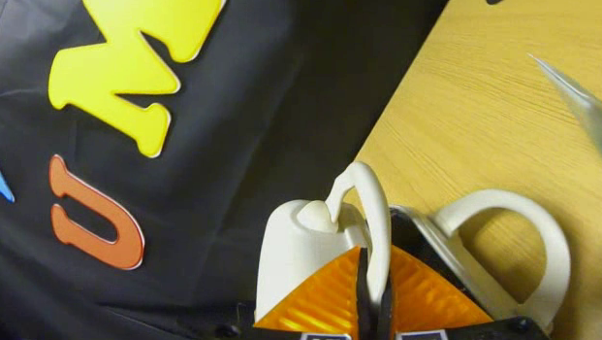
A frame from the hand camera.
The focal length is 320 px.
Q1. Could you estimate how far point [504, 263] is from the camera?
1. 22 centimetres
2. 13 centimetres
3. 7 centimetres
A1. 1.

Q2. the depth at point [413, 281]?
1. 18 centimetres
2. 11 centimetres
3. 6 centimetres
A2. 2.

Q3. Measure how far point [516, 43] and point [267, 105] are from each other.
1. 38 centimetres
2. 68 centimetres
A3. 1.

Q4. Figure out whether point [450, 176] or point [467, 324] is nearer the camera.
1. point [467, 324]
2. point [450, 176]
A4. 1.

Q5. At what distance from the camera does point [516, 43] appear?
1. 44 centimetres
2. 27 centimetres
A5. 2.

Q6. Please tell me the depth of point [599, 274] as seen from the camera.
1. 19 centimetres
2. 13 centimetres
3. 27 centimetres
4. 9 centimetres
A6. 2.

